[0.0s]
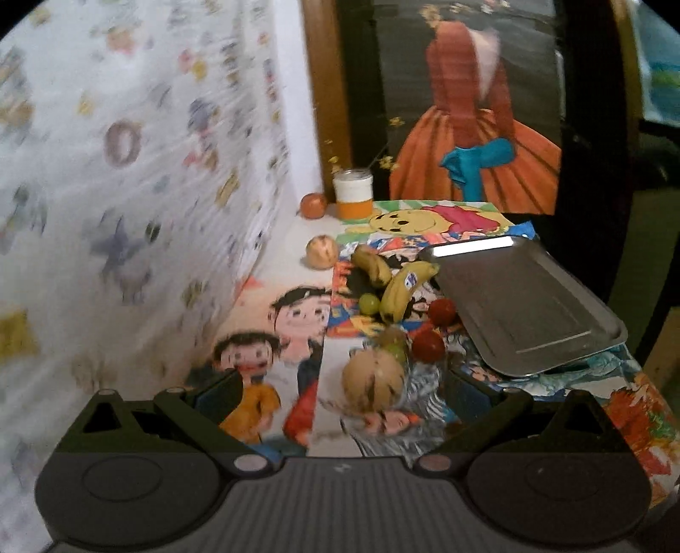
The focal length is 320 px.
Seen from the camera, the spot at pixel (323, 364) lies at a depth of 29.7 cm.
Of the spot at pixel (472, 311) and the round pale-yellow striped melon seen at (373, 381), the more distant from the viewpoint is the spot at pixel (472, 311).
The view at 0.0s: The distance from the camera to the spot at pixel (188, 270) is 26.0 cm.
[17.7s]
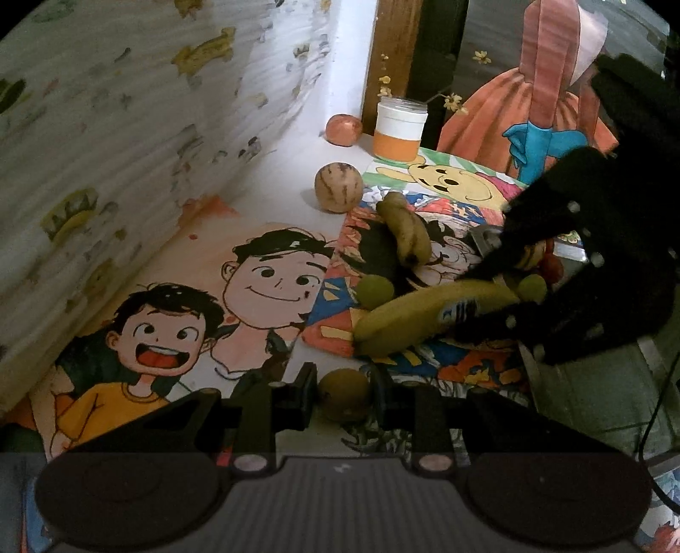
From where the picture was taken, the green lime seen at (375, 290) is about 20.7 cm away.
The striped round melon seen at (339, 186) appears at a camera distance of 28.6 cm.
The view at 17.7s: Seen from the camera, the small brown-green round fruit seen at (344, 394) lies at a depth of 13.0 cm.
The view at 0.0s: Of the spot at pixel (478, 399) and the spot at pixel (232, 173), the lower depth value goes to the spot at pixel (478, 399).
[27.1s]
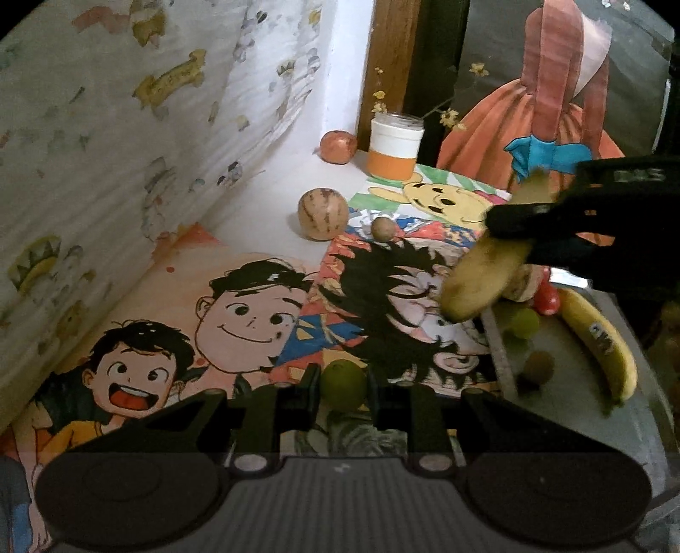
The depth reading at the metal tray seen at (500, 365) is 19.4 cm.
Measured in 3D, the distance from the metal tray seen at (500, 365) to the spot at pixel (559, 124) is 71.0 cm.
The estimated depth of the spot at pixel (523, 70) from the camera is 49.7 cm.
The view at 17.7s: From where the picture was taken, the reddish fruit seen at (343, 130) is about 48.0 cm away.
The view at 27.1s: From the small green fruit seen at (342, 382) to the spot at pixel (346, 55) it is 55.1 cm.
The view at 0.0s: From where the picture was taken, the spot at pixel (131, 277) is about 19.1 cm away.
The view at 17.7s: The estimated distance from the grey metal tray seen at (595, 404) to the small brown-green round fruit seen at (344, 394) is 19.7 cm.
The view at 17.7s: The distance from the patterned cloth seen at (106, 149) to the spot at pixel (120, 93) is 3.1 cm.
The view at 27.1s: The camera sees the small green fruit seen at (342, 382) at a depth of 14.0 cm.
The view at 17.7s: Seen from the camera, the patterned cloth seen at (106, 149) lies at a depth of 11.4 cm.
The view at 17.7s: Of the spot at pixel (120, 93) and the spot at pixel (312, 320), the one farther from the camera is the spot at pixel (312, 320).
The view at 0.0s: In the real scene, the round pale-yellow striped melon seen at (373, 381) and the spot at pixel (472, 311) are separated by 18.7 cm, point to point.
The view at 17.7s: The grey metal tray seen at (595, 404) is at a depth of 16.8 cm.
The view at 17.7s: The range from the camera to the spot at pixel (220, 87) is 18.5 cm.
